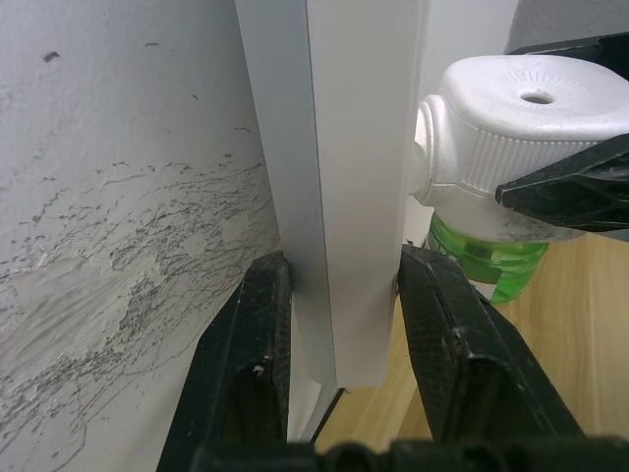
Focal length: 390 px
pixel (361, 342) further from lens than pixel (439, 434)
yes
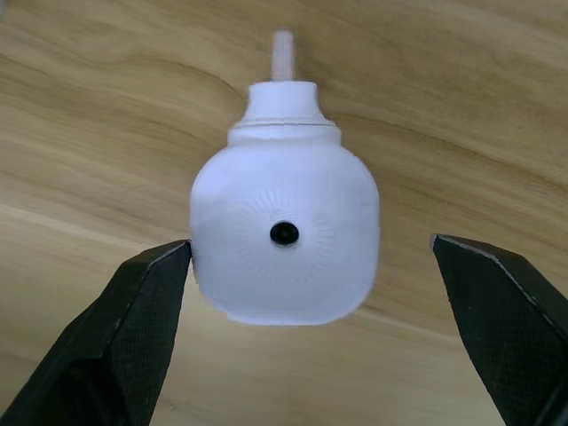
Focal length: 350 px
pixel (532, 282) further from lens than pixel (232, 316)
no
